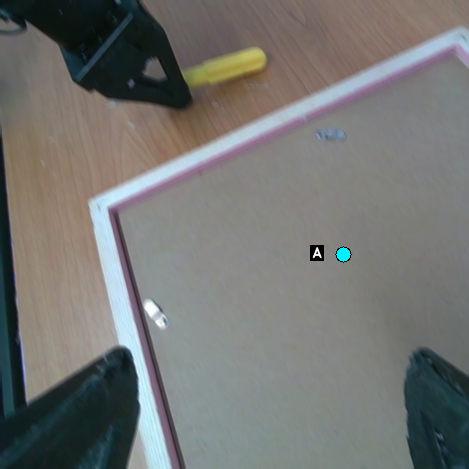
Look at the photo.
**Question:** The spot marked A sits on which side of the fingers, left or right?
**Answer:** right

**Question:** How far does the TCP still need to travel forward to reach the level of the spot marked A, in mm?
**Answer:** approx. 157mm

